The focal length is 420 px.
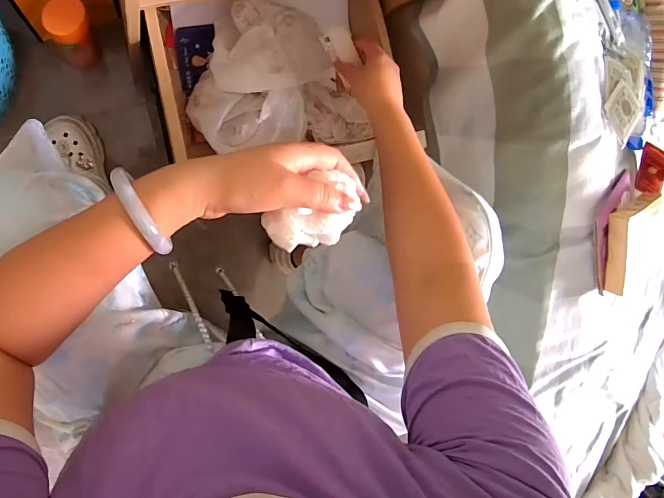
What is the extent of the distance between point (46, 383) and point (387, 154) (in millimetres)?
399

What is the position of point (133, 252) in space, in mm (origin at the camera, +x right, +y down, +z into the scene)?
(-130, 3, 257)

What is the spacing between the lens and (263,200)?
26.6cm

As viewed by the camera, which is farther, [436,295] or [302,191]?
[436,295]

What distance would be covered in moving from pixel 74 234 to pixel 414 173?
0.991ft

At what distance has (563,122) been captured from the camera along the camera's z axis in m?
0.474

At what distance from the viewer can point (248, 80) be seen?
0.519 meters

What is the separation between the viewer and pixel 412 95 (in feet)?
2.081

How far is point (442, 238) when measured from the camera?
36.4cm

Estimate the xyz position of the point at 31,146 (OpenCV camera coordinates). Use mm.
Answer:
(-316, -108, 359)

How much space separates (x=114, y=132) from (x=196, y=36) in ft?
0.877

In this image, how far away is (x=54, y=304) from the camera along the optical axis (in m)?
0.226

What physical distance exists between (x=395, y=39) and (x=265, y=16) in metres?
0.216

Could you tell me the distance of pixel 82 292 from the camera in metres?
0.239

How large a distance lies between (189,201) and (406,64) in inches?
19.47

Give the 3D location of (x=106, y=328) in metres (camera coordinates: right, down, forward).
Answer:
(-0.194, 0.075, 0.332)

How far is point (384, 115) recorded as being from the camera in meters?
0.434

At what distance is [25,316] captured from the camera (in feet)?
0.705

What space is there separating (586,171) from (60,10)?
0.739 m
